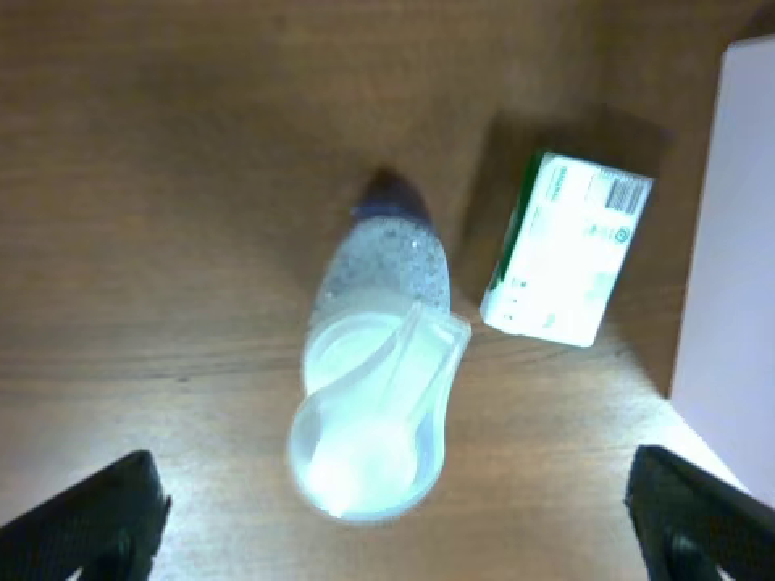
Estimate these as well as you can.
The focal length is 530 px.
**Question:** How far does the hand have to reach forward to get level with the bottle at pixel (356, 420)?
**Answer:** Approx. 24 mm.

